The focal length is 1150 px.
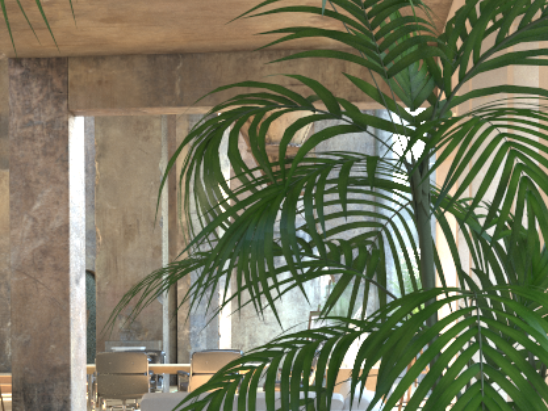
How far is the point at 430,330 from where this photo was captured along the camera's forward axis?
1.50 metres

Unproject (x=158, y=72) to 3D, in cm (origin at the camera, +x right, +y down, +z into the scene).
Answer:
(-115, -130, 1174)

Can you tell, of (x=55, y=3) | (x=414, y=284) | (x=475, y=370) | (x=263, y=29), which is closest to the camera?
(x=475, y=370)

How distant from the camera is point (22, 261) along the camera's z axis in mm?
11597

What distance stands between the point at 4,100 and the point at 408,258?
24.2 m

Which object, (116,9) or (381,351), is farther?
(116,9)

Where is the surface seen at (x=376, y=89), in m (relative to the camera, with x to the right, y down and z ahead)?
(0.16, -0.18, 1.92)

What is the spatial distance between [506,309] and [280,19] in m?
8.82

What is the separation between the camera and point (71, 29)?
1082cm

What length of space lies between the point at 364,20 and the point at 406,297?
0.40 meters

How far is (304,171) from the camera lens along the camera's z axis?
6.17 ft

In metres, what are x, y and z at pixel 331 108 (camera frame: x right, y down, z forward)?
(0.10, -0.16, 2.04)

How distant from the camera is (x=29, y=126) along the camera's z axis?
1175cm

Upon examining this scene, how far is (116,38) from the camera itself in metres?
11.2

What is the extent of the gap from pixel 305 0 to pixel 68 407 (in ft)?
15.0

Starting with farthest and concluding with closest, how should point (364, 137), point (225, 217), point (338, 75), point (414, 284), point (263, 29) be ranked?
1. point (364, 137)
2. point (338, 75)
3. point (263, 29)
4. point (414, 284)
5. point (225, 217)

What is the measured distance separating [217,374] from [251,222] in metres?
0.25

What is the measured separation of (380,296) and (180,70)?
370 inches

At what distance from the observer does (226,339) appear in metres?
22.2

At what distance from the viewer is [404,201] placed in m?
44.9

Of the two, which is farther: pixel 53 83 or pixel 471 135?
pixel 53 83

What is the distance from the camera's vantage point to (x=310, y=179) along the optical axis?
1840 mm
